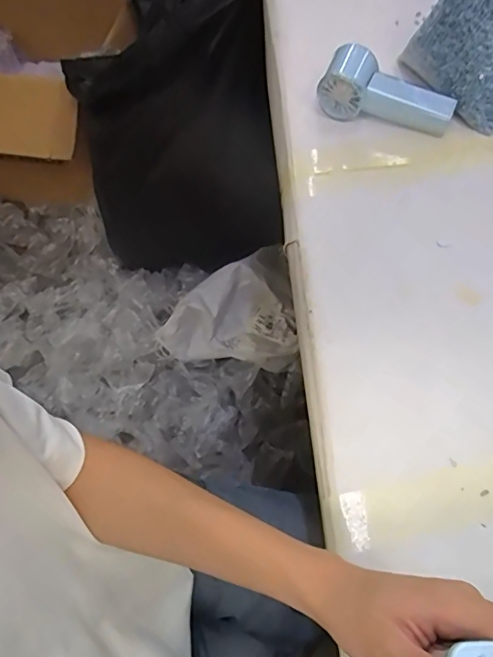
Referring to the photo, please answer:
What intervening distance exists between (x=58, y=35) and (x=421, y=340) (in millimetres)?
1350

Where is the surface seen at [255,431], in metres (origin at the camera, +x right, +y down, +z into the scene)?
(0.020, 0.239, 1.148)

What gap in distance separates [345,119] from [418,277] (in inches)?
8.53

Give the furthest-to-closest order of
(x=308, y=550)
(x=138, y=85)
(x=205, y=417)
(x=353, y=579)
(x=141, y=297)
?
1. (x=141, y=297)
2. (x=205, y=417)
3. (x=138, y=85)
4. (x=308, y=550)
5. (x=353, y=579)

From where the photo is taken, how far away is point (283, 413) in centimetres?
116.5

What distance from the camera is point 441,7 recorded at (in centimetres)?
54.1

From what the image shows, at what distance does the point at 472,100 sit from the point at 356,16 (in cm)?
25.5

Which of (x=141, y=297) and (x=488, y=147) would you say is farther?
(x=141, y=297)

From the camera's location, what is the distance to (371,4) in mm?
719

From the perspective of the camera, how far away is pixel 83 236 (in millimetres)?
1428

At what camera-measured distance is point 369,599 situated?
255mm

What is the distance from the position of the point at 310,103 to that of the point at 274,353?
70.1cm

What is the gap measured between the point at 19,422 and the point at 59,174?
4.063 feet

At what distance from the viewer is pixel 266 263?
1.263m

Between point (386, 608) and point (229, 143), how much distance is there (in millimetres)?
888

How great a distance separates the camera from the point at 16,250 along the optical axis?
1.441 meters

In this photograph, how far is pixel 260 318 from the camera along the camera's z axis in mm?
1245

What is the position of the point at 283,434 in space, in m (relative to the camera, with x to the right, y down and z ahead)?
(0.085, 0.244, 1.136)

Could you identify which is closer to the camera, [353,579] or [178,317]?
[353,579]

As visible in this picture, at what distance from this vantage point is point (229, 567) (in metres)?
0.324

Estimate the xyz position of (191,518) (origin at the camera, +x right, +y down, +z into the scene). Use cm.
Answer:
(-3.8, 13.1, 33.8)

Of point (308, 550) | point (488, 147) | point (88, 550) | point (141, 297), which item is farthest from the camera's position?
point (141, 297)

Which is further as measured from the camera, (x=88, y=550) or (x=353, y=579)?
(x=88, y=550)
